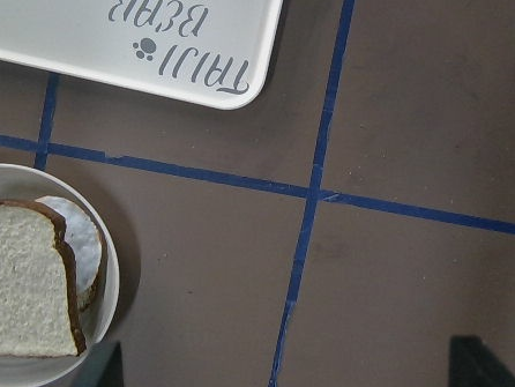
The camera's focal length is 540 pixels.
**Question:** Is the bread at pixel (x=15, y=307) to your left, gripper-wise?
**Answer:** Yes

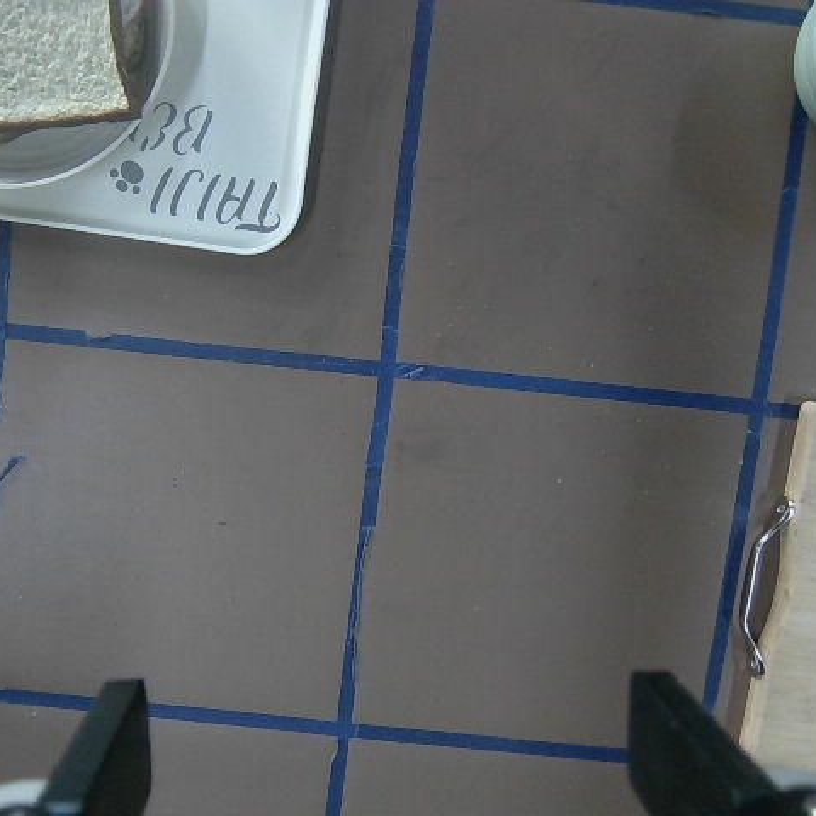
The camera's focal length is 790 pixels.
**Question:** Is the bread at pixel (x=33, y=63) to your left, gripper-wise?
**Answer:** Yes

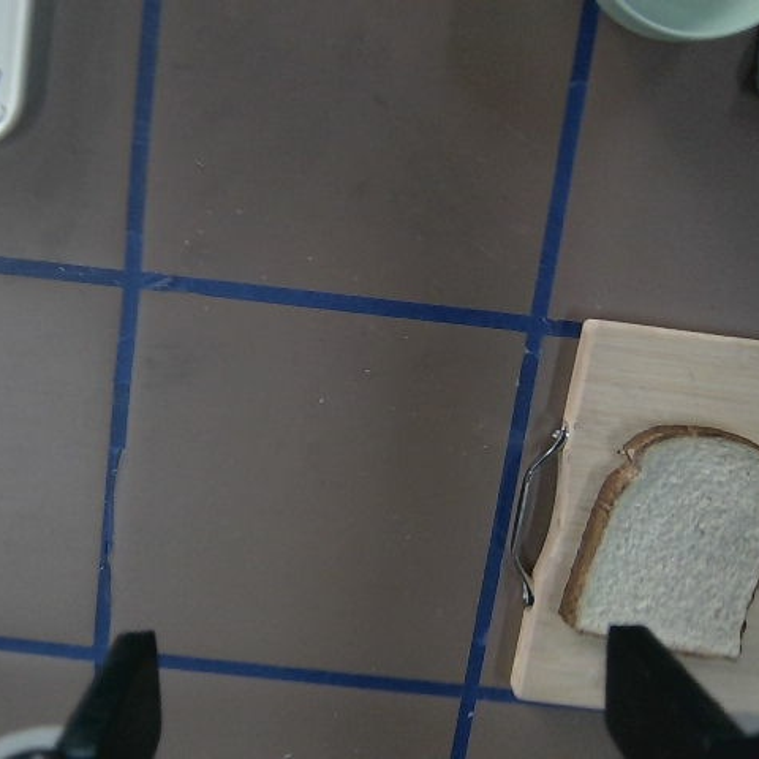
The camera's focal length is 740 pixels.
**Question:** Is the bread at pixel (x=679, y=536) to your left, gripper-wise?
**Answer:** No

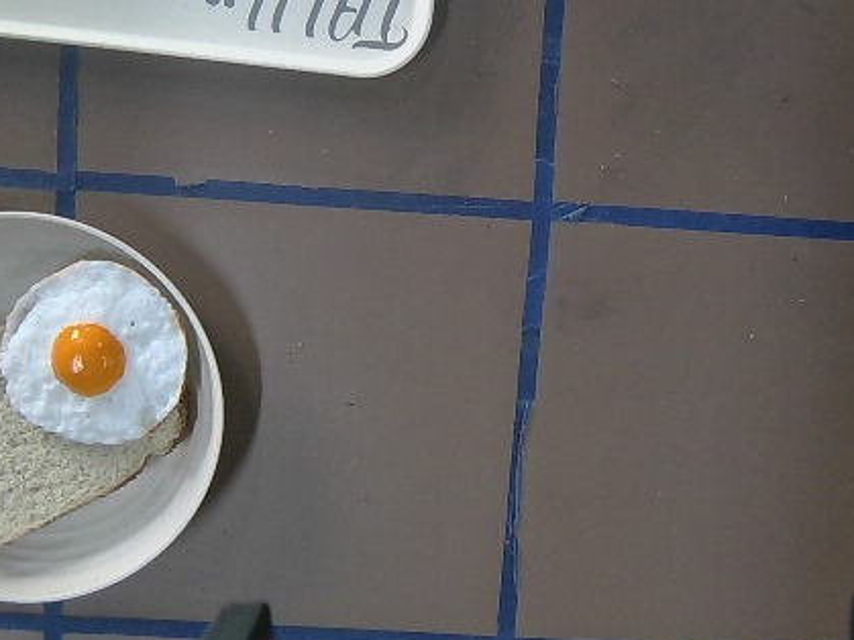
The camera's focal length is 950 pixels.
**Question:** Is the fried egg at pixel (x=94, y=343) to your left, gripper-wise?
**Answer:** Yes

